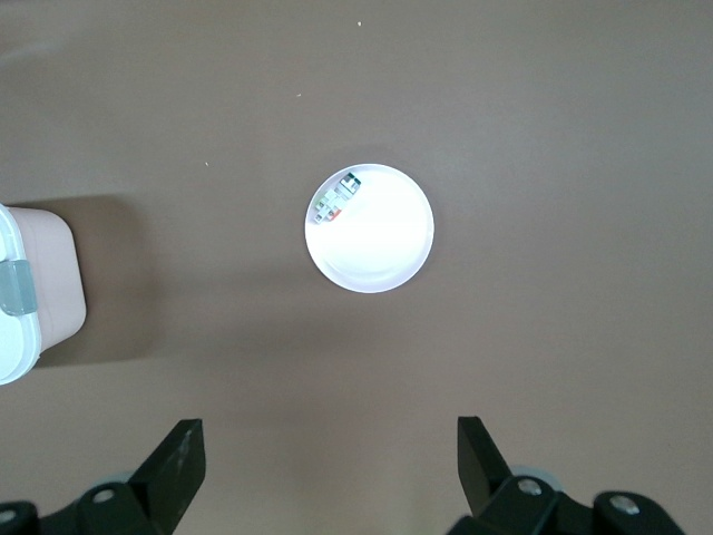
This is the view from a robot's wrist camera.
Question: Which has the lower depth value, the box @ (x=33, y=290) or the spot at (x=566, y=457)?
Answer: box @ (x=33, y=290)

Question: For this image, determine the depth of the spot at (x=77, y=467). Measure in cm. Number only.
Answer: 70.6

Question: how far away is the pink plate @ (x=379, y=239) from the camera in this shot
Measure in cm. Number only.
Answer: 63.0

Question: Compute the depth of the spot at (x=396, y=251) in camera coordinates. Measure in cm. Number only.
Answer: 63.1

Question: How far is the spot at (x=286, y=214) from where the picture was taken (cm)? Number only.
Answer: 63.8

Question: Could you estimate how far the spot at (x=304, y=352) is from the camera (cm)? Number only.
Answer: 66.5

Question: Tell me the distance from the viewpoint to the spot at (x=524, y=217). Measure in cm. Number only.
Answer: 62.6

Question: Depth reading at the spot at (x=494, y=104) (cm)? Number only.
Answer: 60.6

